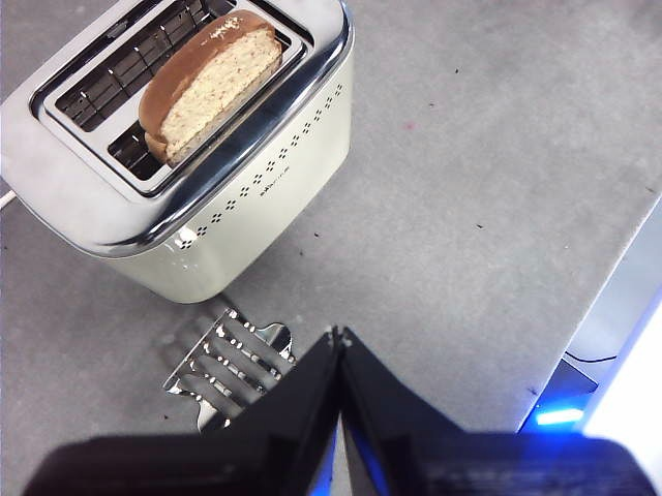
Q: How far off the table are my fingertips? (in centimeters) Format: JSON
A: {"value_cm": 31.4}
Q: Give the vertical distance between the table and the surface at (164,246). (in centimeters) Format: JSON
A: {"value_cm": 16.1}
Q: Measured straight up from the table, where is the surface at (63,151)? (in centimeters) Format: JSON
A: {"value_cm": 18.0}
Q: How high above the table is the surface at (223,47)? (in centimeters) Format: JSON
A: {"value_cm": 22.9}
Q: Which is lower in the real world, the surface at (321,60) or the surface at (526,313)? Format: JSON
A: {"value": "surface at (526,313)"}
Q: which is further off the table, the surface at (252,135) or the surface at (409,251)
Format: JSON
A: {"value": "surface at (252,135)"}
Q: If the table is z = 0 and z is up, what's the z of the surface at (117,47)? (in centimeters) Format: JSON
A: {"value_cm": 17.6}
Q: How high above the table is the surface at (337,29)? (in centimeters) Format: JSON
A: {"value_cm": 17.8}
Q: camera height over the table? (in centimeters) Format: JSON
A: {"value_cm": 44.9}
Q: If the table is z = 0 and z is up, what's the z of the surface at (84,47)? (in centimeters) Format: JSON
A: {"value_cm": 17.8}
